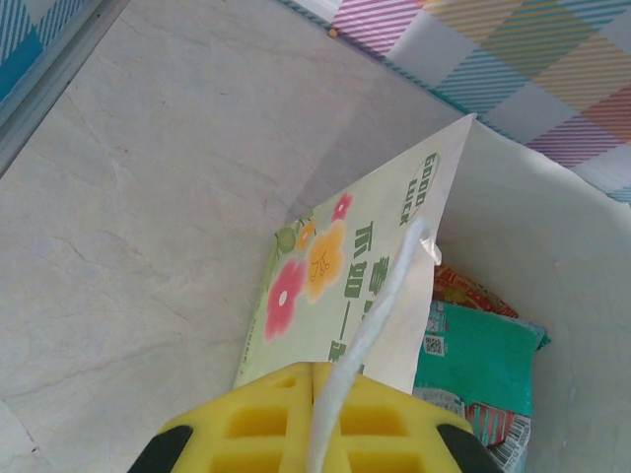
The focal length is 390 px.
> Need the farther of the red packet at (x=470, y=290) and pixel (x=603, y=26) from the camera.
pixel (x=603, y=26)
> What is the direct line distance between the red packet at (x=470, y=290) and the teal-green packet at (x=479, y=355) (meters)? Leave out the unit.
0.068
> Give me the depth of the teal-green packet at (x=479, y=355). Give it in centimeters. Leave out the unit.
21.9
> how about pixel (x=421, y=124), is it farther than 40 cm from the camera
yes
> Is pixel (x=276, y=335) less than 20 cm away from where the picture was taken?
no
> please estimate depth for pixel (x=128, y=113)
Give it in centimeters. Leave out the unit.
38.9
